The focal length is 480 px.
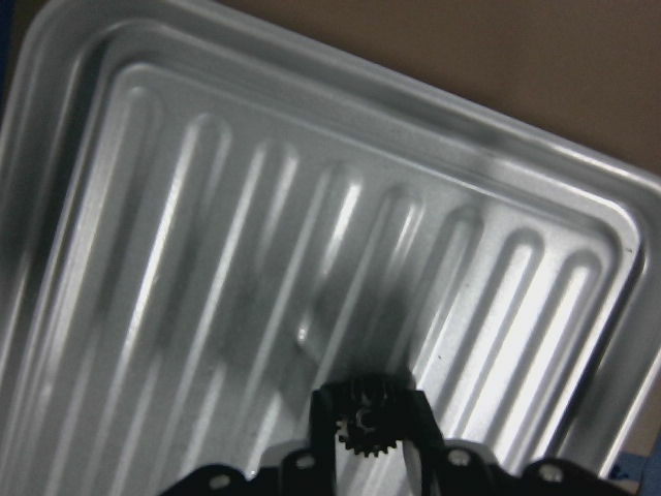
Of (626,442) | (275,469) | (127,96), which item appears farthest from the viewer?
(626,442)

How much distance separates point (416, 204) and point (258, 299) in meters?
0.06

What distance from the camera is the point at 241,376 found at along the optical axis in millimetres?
153

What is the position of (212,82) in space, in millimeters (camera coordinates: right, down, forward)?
(-36, -47, 138)

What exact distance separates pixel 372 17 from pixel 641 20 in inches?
3.16

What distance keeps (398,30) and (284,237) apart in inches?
2.74

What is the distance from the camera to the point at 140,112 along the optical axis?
13.9cm

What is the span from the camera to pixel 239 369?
15.3cm

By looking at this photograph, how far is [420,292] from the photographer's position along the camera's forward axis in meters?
0.15

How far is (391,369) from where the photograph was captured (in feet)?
0.51

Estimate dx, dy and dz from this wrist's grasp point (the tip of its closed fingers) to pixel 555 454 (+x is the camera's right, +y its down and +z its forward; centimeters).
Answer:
(6.3, 1.1, 0.1)

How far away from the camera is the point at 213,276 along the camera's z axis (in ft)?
0.49

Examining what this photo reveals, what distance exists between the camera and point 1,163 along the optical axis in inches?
5.21

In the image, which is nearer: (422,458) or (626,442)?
(422,458)

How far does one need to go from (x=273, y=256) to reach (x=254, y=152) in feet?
0.10

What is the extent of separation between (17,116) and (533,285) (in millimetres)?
159

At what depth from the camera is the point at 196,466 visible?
158mm

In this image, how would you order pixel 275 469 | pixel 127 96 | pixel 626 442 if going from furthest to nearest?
pixel 626 442, pixel 127 96, pixel 275 469

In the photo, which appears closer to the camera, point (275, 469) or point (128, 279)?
point (275, 469)

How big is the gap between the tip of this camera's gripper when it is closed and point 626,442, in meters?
0.09

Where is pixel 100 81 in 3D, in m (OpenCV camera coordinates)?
(-0.068, -0.047, 0.137)

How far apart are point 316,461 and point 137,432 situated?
0.245 ft

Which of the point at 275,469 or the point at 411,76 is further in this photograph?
the point at 411,76

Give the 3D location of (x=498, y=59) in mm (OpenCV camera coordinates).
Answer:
(48, -55, 141)

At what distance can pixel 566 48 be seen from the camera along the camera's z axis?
5.56 inches

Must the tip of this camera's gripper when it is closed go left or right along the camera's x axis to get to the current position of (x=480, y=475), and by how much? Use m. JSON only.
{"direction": "right", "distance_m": 0.022}
